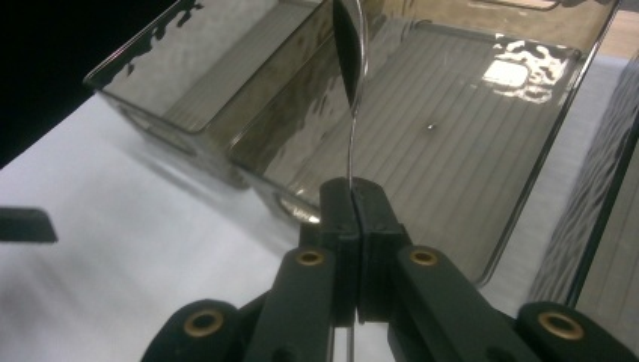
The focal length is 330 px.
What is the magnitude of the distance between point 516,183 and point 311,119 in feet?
0.508

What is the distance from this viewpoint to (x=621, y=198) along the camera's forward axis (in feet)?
0.674

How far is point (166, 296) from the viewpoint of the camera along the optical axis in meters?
0.238

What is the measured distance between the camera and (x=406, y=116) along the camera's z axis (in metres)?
0.278

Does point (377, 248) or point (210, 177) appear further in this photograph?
point (210, 177)

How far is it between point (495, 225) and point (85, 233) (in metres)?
0.330

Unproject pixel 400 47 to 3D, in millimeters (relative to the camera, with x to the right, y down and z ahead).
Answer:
(81, -133, 325)

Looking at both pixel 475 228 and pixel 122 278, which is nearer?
pixel 475 228

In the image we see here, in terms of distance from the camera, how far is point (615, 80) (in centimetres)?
25.6

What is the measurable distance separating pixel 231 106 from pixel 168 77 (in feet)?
0.528

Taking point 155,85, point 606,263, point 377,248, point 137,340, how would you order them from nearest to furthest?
point 377,248
point 606,263
point 137,340
point 155,85

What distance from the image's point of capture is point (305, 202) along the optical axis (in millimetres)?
168

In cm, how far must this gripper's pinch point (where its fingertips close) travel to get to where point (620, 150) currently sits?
13.7

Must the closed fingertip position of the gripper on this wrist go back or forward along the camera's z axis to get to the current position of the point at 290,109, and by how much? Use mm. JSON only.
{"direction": "forward", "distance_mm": 116}

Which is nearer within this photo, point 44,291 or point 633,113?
point 633,113

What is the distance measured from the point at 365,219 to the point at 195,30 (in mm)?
339

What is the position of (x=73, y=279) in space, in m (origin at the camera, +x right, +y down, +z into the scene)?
(-0.199, 0.080, 0.262)

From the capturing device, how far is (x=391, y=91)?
0.297m

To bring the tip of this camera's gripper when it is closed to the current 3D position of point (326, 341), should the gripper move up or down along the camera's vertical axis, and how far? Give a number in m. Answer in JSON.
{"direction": "down", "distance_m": 0.017}

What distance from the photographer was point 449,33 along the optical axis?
321mm

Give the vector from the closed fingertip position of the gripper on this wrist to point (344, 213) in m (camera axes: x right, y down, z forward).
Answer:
(-0.002, 0.002, -0.025)

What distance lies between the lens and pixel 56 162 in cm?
34.3

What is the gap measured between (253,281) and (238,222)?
1.98 inches

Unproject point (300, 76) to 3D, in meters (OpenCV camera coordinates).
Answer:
(-0.013, -0.072, 0.223)

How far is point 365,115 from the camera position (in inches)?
11.35

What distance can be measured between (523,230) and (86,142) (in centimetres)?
41.4

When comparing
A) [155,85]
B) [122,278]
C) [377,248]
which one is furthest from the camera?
[155,85]
